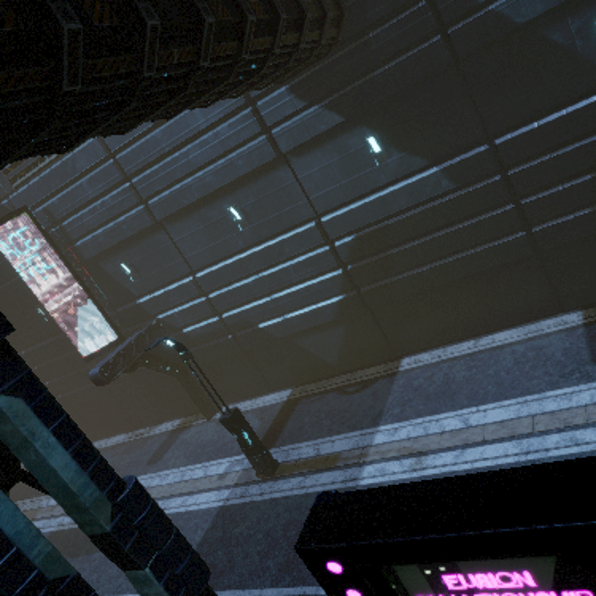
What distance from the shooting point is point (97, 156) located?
1903 cm

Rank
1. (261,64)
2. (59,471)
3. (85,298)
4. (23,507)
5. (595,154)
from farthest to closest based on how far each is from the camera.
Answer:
(23,507) → (85,298) → (595,154) → (261,64) → (59,471)

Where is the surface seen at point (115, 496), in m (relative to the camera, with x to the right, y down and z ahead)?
(-1.60, 1.76, 4.84)

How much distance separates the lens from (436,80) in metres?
13.4

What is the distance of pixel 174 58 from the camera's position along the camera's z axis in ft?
23.7

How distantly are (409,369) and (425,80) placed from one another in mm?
9380

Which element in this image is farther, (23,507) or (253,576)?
(23,507)

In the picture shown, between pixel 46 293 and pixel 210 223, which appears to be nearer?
pixel 210 223

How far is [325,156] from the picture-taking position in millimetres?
15823

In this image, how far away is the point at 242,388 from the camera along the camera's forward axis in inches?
887

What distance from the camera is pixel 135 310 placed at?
73.2 ft

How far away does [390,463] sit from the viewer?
1389 centimetres

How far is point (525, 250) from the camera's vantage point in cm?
1456

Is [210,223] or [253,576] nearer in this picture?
[253,576]

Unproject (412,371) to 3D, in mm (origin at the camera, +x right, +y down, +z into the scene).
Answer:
(3989, 2483, 17262)

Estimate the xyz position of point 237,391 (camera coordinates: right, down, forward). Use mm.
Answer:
(-2500, 4019, 22760)

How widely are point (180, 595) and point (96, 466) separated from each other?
1.48 metres

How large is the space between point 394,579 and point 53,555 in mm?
2660

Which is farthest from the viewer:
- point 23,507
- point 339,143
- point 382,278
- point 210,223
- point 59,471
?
point 23,507

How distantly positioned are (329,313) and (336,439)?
450cm

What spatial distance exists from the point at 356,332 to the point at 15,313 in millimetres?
17056

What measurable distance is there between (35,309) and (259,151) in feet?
47.9

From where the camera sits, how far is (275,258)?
1822 cm
